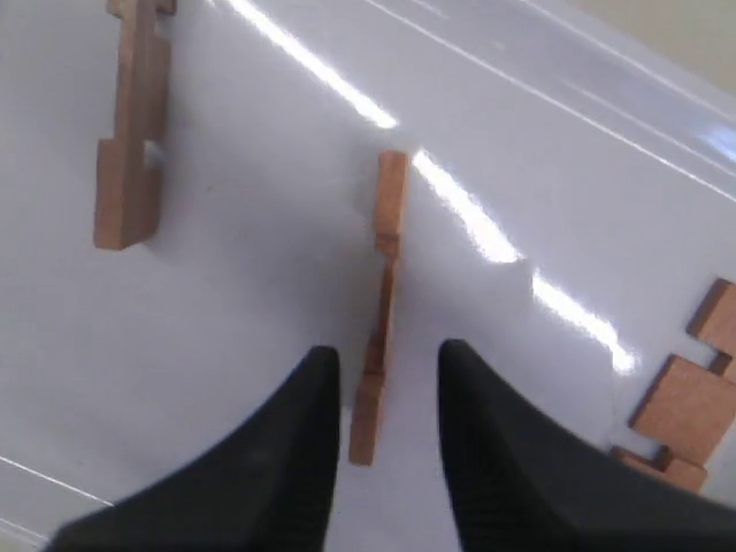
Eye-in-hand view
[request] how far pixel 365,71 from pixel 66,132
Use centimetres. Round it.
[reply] ~8 centimetres
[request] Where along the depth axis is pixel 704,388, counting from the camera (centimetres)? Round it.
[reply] ~17 centimetres
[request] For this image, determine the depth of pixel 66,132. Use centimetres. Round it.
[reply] ~15 centimetres
